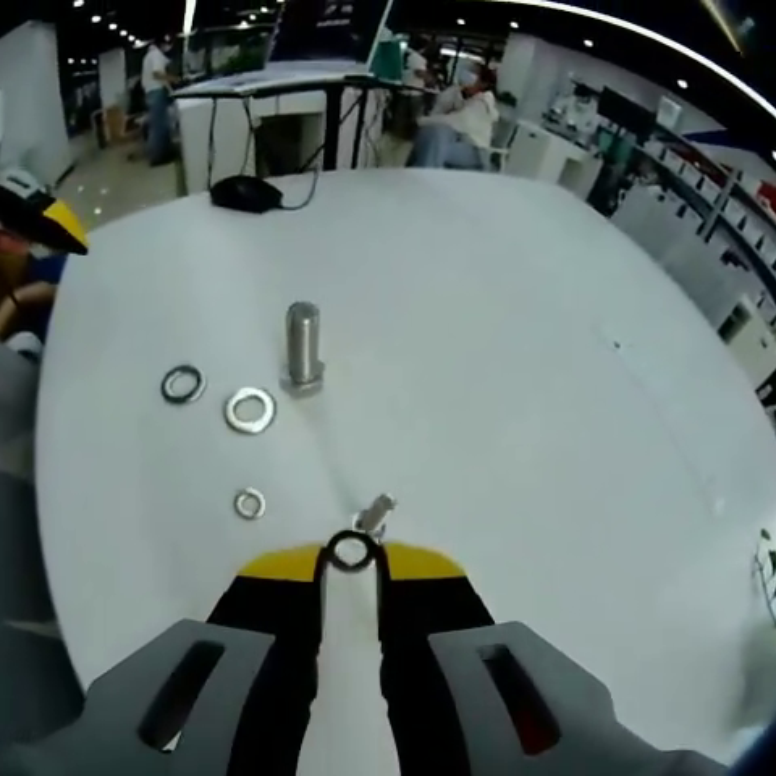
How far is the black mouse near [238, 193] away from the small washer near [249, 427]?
337mm

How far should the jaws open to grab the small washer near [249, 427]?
34mm

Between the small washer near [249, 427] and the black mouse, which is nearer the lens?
the small washer

